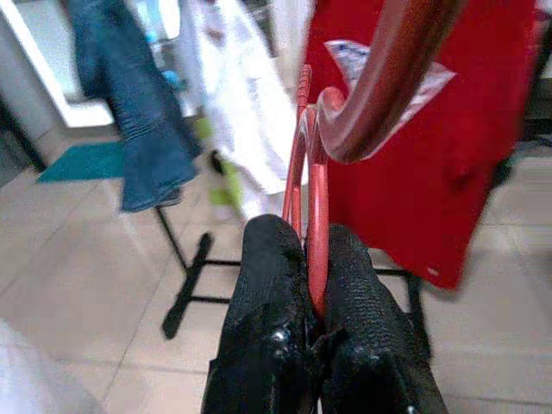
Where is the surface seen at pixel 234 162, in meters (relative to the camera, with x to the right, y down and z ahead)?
(-0.076, -0.074, 0.640)

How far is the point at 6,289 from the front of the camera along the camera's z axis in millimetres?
1134

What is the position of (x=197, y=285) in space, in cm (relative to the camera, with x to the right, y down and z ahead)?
(-23.5, 25.2, 105.2)

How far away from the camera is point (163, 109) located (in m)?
0.583

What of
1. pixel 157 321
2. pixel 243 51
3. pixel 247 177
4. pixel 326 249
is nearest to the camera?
pixel 326 249

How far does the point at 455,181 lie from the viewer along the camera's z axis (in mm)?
573

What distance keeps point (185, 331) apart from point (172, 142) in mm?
573

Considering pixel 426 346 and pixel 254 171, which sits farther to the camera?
pixel 426 346

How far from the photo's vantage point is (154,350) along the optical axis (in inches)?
35.63

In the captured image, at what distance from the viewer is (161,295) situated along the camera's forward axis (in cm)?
103.5

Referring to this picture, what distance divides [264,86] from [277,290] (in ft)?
1.609

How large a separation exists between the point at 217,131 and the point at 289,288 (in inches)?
23.99

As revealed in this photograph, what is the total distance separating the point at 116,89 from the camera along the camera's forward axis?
1.727ft

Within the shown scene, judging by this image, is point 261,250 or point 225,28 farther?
point 225,28

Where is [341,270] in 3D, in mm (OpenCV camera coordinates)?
(13, 14, 70)

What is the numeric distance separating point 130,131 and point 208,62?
0.611 ft

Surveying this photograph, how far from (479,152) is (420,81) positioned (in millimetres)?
549

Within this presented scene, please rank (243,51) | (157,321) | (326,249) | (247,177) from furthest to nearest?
(157,321) → (247,177) → (243,51) → (326,249)

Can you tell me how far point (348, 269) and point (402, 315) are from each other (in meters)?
0.013

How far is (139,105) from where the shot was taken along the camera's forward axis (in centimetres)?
53.9

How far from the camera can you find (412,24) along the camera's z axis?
42 millimetres

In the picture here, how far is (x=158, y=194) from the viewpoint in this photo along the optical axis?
583 mm
